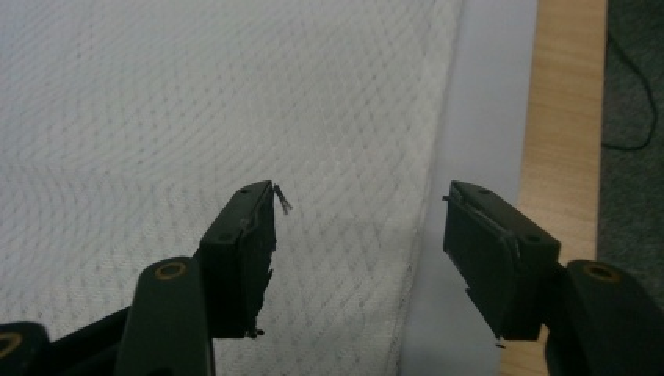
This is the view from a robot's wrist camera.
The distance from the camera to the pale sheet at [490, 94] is 15.4cm.
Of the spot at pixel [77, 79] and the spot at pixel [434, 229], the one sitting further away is the spot at pixel [77, 79].
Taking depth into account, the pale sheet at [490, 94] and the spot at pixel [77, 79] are 20.4cm apart.
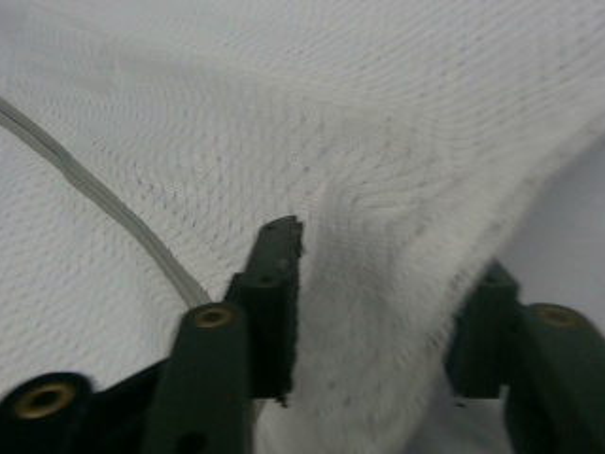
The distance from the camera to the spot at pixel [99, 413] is 6.2cm.
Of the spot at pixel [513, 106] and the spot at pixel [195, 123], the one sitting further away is the spot at pixel [195, 123].
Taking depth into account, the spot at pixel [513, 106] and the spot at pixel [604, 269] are 5.6cm apart.
